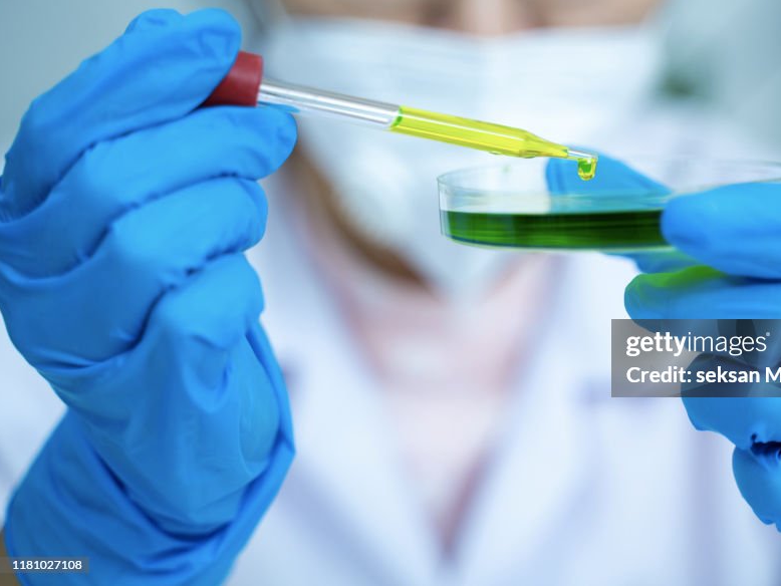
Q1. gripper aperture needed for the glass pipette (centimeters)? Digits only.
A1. 0.6

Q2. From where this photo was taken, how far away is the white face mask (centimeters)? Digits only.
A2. 39.7

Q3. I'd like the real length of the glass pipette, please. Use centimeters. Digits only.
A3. 9.3

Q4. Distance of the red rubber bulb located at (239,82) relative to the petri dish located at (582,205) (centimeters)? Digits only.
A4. 9.0

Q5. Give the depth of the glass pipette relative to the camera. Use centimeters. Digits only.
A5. 27.4

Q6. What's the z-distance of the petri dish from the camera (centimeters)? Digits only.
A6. 27.6

